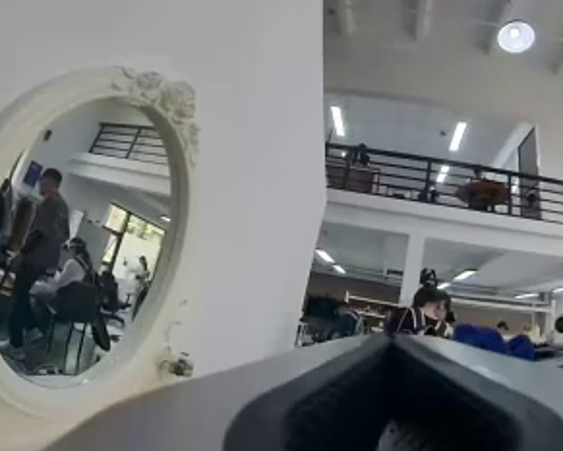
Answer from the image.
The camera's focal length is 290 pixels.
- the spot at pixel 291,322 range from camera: 1.85m.
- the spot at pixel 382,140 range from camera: 5.39m.
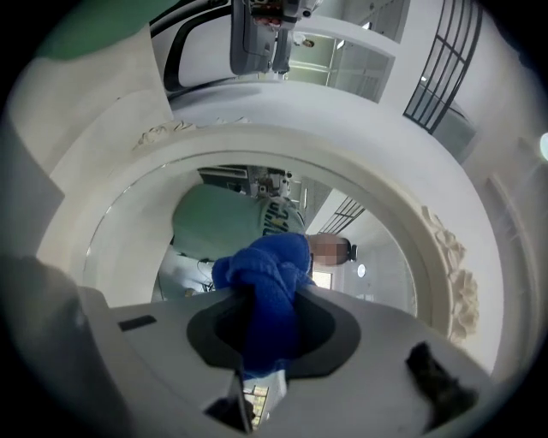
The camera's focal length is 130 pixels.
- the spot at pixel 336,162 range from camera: 0.18m.
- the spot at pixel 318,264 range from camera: 0.65m.
